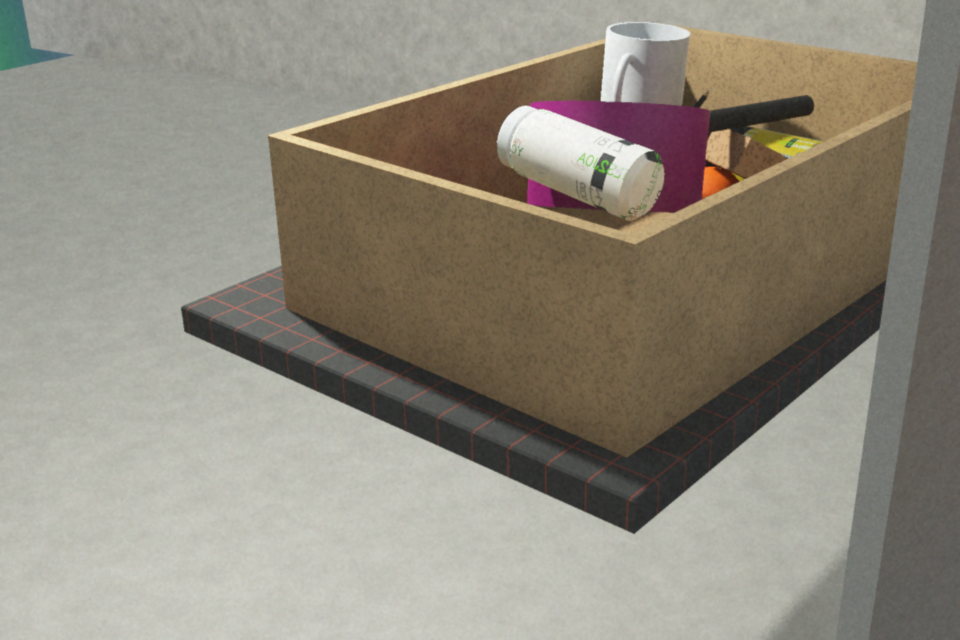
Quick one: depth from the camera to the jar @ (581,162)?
96.7cm

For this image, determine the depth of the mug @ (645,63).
123.3cm

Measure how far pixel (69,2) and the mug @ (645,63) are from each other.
499.6cm

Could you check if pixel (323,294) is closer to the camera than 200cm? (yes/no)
yes

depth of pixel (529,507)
219.1cm

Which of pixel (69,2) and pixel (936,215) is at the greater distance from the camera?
pixel (69,2)

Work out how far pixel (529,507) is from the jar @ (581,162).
131.6cm

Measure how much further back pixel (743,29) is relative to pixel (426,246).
289.4cm

